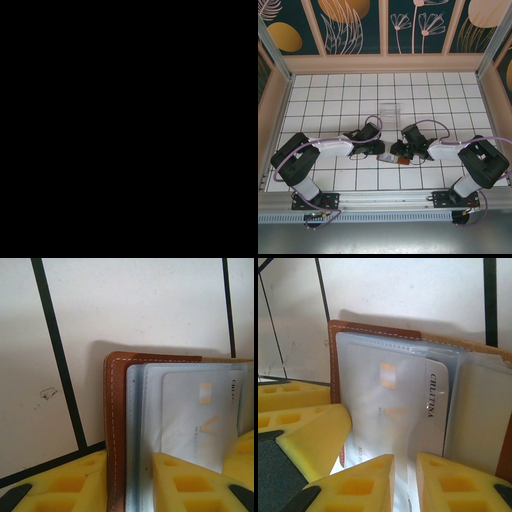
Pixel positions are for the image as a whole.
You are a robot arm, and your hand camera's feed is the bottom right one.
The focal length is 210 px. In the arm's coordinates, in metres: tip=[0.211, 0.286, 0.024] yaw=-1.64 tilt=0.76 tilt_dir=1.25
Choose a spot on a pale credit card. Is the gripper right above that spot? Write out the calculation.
Pale credit card: at (392, 401)
Going straight down, the gripper lands at: (411, 461)
Offset right in the image ≈ -0.010 m
Offset up in the image ≈ 0.026 m
Image right, in the arm's axes = (cos(yaw), sin(yaw)) = (cos(-1.64), sin(-1.64)) = (-0.069, -0.998)
Image up, in the arm's axes = (-sin(yaw), cos(yaw)) = (0.998, -0.069)
Move = offset right × image right + offset up × image up = -0.010 × (-0.069, -0.998) + 0.026 × (0.998, -0.069) = (0.027, 0.008) m
New position = tip + move = (0.211, 0.286) + (0.027, 0.008) = (0.238, 0.294) m
Distance to move = √(0.027² + 0.008²) = 0.028 m
Lined up (within 0.02 m)? 0.028 ≥ 0.02, so no
